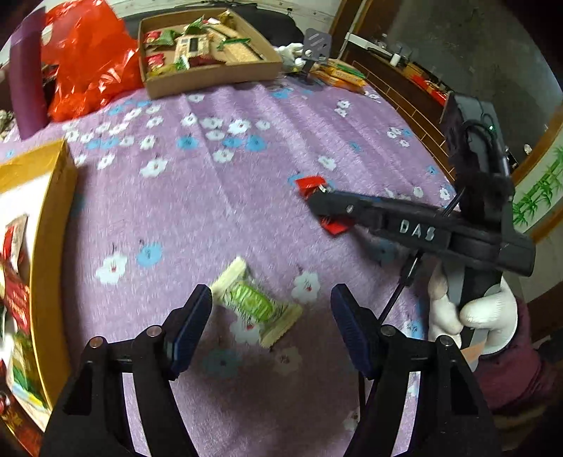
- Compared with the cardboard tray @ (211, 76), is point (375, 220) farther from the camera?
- no
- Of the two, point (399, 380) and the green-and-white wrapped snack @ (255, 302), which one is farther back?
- The green-and-white wrapped snack @ (255, 302), I'd say.
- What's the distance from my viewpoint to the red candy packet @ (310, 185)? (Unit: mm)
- I'd say 188 mm.
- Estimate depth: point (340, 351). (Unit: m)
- Its depth is about 0.135 m.
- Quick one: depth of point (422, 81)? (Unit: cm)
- 60.2 cm from the camera.
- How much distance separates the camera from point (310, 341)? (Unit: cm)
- About 13.5 cm.
